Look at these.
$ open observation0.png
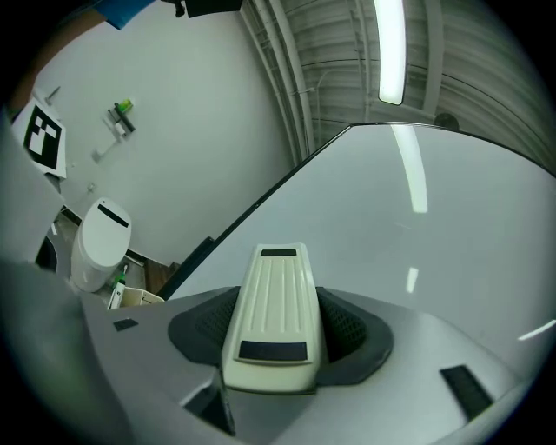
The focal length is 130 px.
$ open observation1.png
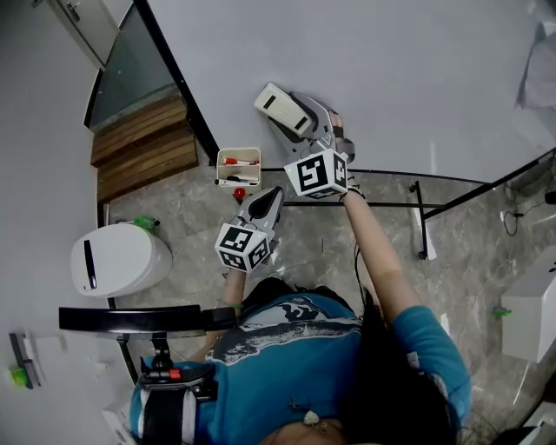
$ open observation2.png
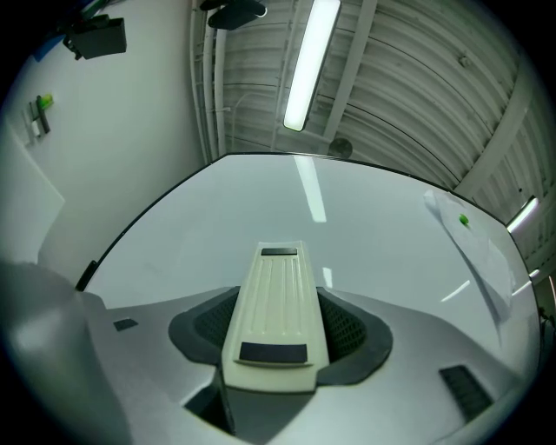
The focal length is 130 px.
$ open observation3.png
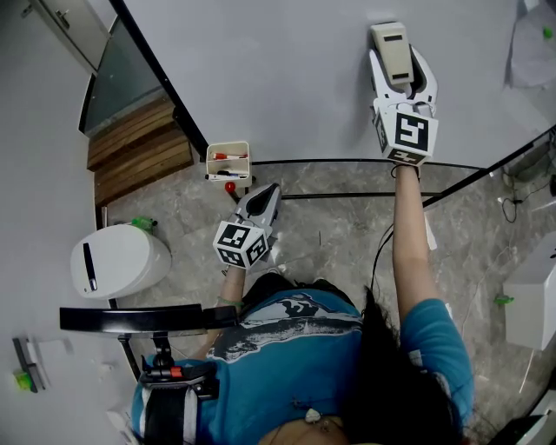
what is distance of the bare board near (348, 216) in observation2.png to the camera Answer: 17cm
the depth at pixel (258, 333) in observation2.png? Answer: 7cm
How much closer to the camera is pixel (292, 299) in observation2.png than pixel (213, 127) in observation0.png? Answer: 112cm
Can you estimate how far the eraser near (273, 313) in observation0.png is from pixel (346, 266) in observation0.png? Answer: 9cm
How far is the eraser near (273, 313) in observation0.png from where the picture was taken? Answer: 7cm
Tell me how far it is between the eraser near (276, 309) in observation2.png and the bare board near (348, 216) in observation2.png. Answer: 15cm
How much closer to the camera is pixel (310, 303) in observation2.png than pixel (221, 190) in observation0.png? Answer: 157cm
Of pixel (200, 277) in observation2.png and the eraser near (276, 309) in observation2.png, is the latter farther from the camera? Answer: no
